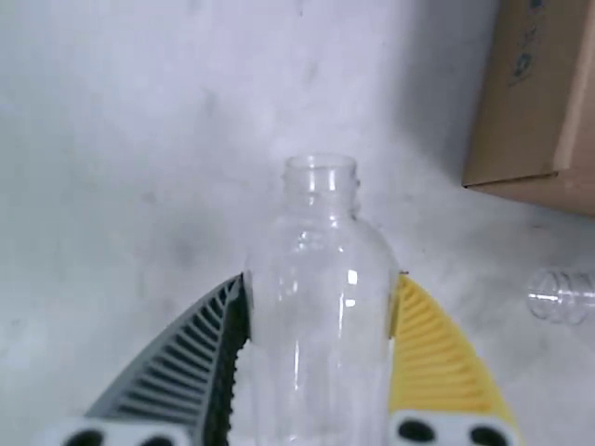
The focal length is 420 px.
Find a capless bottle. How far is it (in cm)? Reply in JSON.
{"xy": [322, 233], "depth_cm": 13.1}
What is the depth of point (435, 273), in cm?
16.0
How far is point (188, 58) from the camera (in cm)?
15.5
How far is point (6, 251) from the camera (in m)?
0.15
